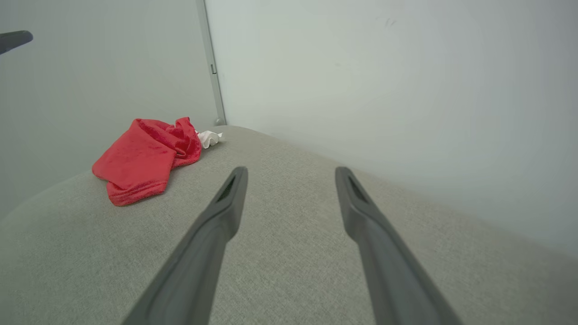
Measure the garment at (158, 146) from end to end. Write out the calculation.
Actual size ≈ 19.1 cm
Edge pixels: (108, 192), (189, 119)
Apparent size = √((189 − 108)² + (192 − 119)²) = 109 px
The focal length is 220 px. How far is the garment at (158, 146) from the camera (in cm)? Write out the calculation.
Depth = focal length × actual size / apparent size = 220 × 19.1 / 109 = 38.6 cm
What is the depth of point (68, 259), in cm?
25.6
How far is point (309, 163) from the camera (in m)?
0.439
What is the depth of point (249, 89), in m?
0.807
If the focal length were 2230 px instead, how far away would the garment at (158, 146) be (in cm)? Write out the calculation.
Depth = focal length × actual size / apparent size = 2230 × 19.1 / 109 = 390.8 cm
